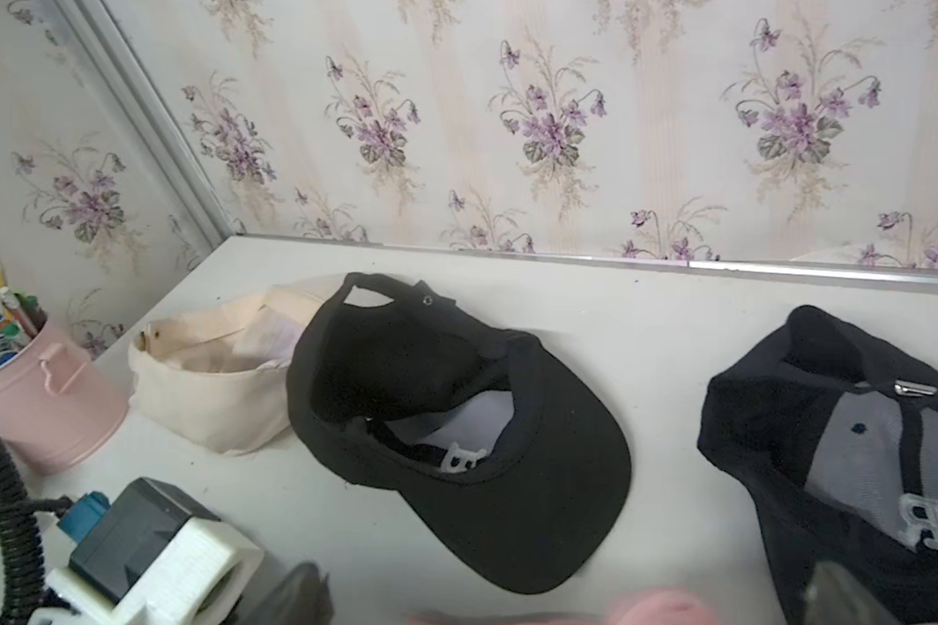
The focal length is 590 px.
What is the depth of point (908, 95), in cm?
47.9
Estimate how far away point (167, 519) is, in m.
0.200
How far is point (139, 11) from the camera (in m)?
0.679
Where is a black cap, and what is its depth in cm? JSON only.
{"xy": [440, 409], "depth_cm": 49.9}
